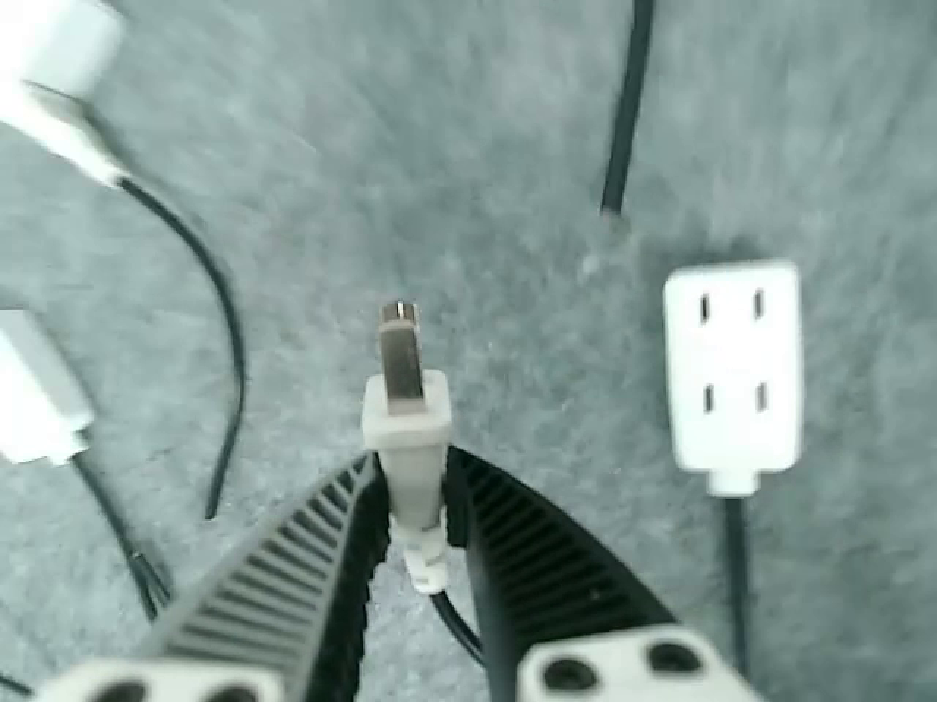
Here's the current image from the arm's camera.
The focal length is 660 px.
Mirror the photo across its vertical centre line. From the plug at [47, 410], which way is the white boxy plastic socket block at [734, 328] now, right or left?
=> left
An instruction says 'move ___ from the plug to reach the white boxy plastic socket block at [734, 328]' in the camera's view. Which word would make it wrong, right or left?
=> left
